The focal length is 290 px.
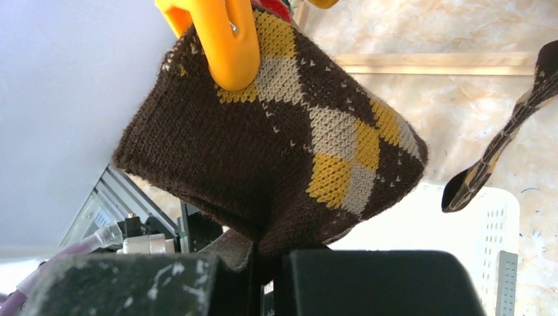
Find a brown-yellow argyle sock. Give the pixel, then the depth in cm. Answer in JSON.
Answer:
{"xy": [296, 151], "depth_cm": 8.3}

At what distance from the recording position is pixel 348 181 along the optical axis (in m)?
0.08

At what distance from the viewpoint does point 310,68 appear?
8.0 cm

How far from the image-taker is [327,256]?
0.110ft

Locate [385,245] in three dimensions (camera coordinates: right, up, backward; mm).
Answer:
(154, -124, -409)

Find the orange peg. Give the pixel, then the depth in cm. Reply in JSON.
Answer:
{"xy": [220, 39], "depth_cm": 7.0}

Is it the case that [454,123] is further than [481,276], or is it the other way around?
[454,123]

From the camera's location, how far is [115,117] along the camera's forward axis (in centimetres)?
66.2

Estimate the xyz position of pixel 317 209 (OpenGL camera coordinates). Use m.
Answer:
(0.011, -0.014, -0.081)

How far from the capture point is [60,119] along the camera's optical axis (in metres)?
0.58

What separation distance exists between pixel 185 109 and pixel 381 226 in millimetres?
401

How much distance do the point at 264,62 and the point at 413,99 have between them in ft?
1.41

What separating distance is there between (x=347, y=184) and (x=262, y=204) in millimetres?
26

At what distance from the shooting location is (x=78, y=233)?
689 mm

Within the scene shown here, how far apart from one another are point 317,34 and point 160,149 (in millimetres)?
535

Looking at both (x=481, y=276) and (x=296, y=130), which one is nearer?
(x=296, y=130)

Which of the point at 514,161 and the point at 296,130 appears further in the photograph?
the point at 514,161

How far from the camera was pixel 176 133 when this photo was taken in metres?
0.07

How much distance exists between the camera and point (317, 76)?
8.0 cm
